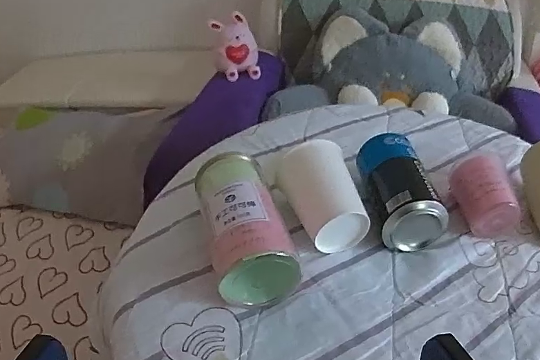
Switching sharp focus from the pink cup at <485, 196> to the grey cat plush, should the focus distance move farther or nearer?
Farther.
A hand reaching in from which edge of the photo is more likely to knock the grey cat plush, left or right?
Right.
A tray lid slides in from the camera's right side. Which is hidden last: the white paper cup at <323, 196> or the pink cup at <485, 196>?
The white paper cup.
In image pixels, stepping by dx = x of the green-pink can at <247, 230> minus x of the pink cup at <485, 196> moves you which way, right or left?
Left.
